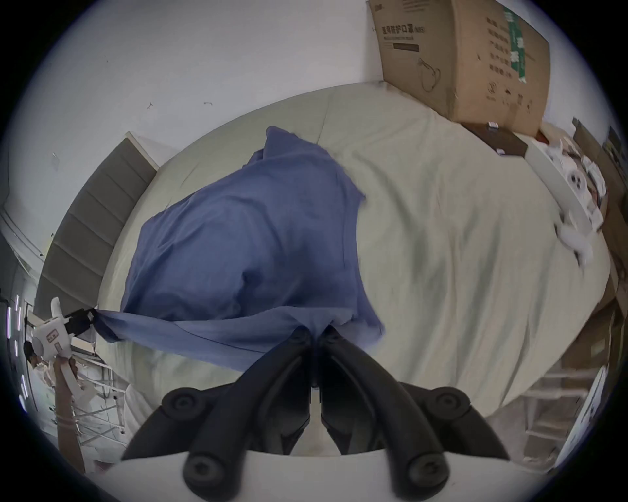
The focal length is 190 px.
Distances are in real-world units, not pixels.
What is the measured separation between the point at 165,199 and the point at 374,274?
715 mm

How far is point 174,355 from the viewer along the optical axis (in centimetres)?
22.7

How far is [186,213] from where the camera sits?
401mm

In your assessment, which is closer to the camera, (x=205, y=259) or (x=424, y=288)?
(x=424, y=288)

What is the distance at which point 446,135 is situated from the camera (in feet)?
1.049

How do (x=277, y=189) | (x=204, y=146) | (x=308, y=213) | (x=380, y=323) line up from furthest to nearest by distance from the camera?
(x=204, y=146) > (x=277, y=189) > (x=308, y=213) > (x=380, y=323)

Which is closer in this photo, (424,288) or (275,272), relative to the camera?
(424,288)

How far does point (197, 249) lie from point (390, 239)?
0.346 metres

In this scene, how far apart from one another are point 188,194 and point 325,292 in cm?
50.8

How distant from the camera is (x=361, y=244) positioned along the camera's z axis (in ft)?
0.786

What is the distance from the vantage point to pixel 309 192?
0.307 m

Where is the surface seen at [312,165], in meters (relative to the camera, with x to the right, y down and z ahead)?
(-0.003, -0.166, 0.334)

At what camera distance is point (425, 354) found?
0.158m

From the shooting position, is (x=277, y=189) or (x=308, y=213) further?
(x=277, y=189)

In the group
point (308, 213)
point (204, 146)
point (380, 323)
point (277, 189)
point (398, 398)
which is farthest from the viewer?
point (204, 146)

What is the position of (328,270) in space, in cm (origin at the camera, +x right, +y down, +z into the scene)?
(1.9, 2.4, 23.3)

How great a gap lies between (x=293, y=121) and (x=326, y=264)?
1.736ft

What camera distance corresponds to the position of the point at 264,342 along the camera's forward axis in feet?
0.564

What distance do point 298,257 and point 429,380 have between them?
0.742 feet

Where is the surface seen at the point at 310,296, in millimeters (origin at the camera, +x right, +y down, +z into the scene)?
(-4, 55, 220)

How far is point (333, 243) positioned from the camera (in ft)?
0.821

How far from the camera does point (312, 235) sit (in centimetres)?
26.4

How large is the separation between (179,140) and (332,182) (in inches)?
45.45
